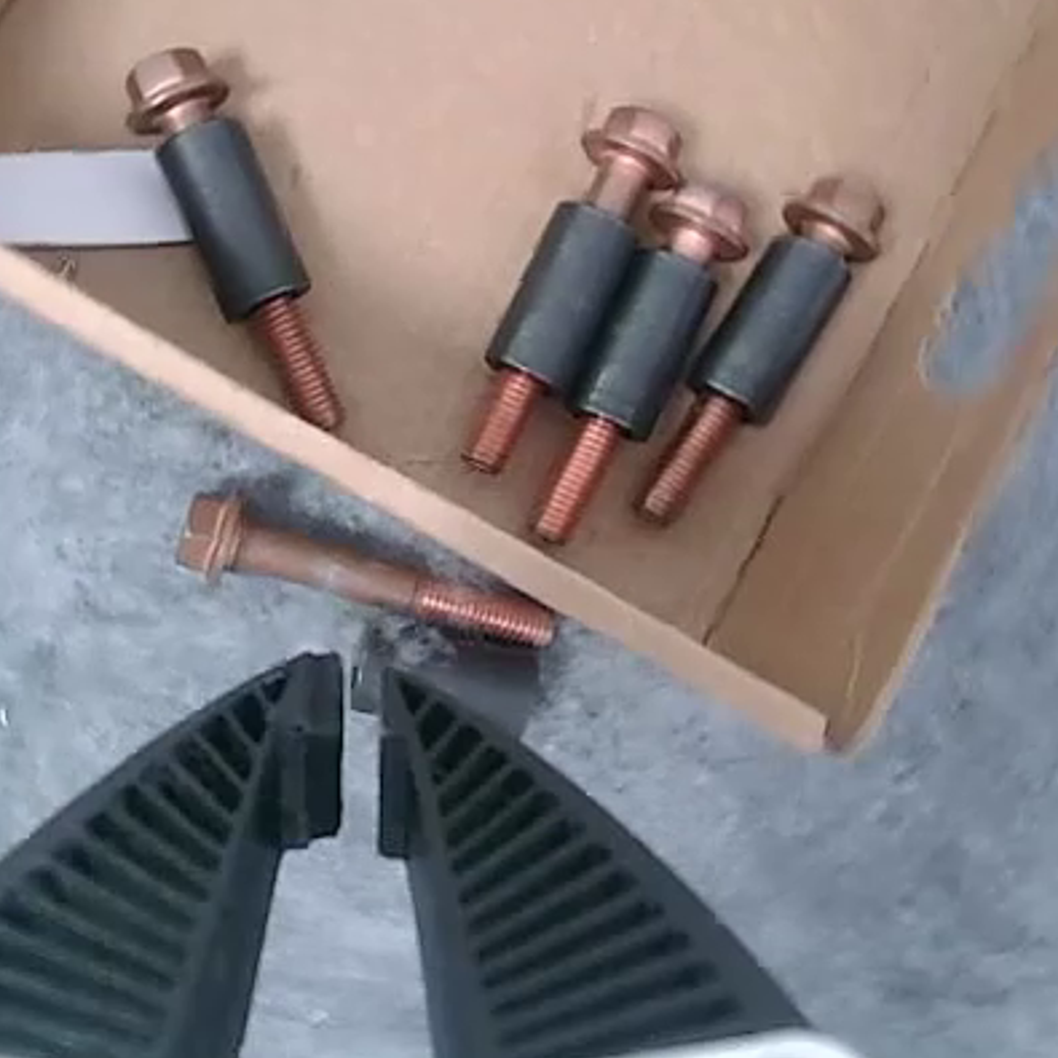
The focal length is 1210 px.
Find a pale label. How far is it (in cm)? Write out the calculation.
Pixel: (52, 196)
Endpoints: (67, 150), (71, 246)
Size in pixels = √((71 - 67)² + (246 - 150)²) = 96 px
Actual size ≈ 1.9 cm
Distance = focal length × actual size / size in pixels = 1210 × 1.9 / 96 = 23.9 cm
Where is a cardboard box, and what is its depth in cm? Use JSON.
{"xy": [443, 12], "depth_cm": 24.2}
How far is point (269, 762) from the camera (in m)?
0.12
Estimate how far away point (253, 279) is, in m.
0.22
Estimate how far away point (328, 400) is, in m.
0.23
